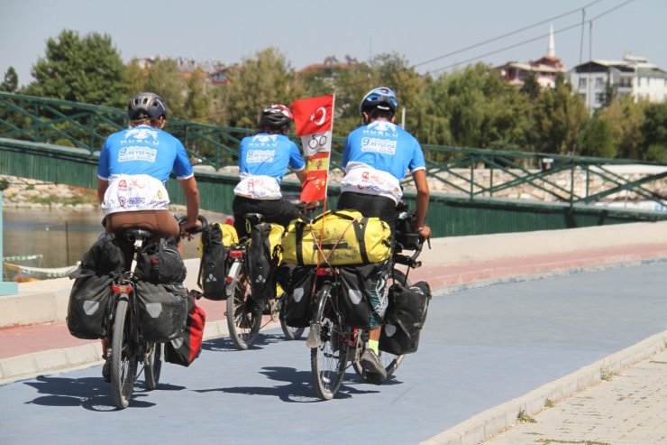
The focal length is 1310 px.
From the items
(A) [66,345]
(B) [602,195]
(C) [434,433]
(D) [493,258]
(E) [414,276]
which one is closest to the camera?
(C) [434,433]

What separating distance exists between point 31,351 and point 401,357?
270cm

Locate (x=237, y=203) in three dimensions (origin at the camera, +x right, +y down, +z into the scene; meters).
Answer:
(-0.79, -0.16, 10.74)

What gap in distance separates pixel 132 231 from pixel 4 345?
2.62m

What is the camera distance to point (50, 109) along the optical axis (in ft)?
105

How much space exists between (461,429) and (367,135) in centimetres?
253

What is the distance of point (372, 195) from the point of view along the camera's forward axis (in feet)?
28.2

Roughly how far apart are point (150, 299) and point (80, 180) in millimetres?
25589

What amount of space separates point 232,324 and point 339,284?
2.52 meters

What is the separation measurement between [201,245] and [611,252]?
42.3ft

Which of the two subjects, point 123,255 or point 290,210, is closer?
point 123,255

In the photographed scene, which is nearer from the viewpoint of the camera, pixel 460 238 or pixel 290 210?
pixel 290 210

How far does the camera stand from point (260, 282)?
10359 millimetres

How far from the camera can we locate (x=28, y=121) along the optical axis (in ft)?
218

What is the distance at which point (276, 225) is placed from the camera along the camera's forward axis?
10656 mm

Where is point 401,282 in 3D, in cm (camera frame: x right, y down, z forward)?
(46, 40, 880)

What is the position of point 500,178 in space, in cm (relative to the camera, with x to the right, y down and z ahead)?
(937, -248, 7331)

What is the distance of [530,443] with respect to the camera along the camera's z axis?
6.96 metres

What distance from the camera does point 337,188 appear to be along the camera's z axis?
31.0 meters

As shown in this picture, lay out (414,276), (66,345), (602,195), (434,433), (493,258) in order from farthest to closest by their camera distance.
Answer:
(602,195) > (493,258) > (414,276) > (66,345) > (434,433)

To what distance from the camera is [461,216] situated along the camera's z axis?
3206 centimetres

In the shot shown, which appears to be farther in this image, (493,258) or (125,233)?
(493,258)

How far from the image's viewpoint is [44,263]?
34.1 metres
